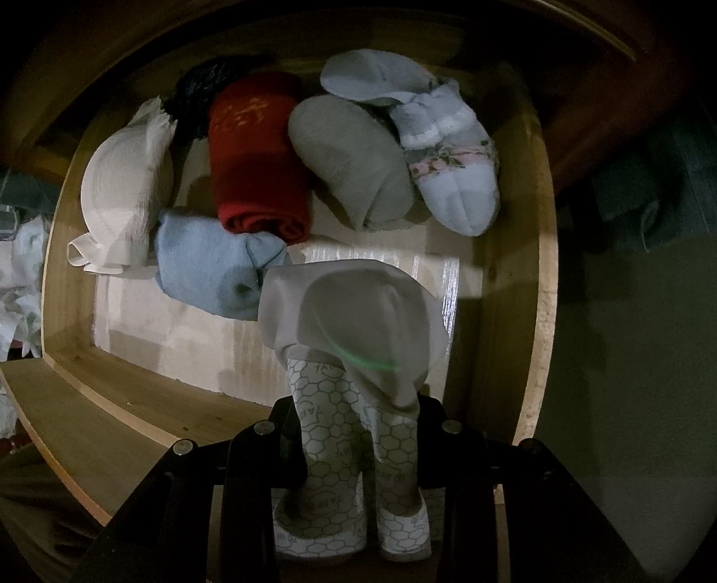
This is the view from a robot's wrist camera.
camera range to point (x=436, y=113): 99 mm.
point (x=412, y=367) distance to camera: 84 mm.
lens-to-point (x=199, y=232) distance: 130 mm.
